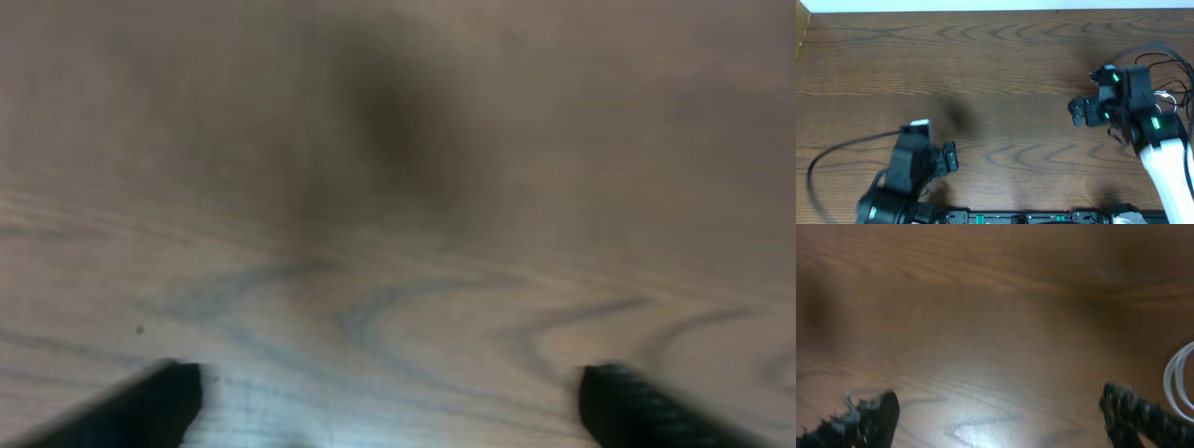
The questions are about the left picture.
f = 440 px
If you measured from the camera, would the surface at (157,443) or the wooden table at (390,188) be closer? surface at (157,443)
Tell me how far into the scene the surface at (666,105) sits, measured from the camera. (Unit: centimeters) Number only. 35
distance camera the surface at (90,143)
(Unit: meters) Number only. 0.27
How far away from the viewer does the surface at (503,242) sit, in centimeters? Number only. 30
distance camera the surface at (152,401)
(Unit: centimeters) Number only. 8
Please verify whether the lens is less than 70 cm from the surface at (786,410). yes
